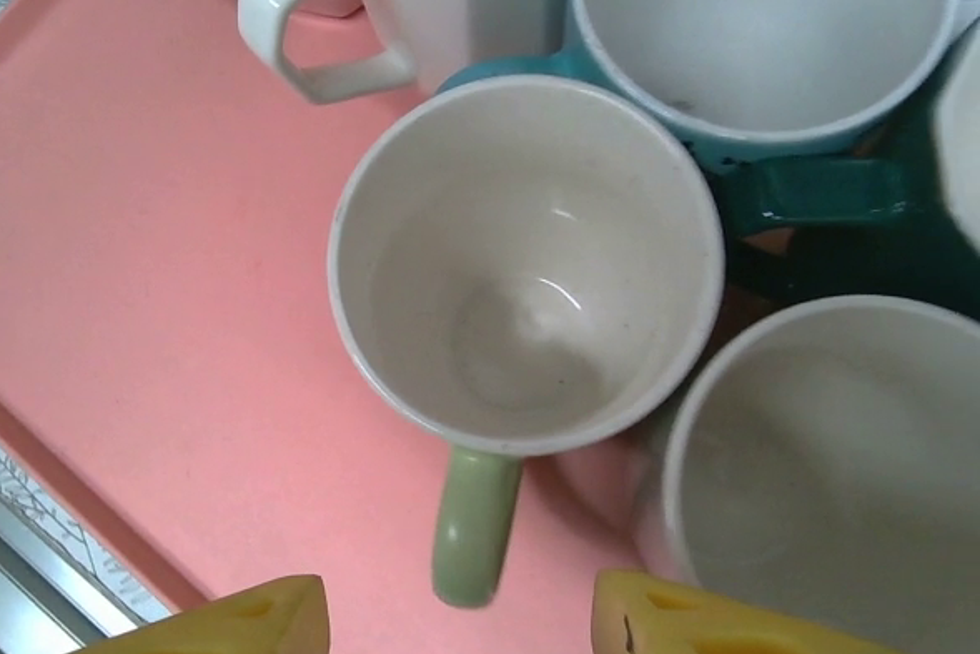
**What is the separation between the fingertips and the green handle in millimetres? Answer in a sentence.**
The fingertips are 46 mm from the green handle.

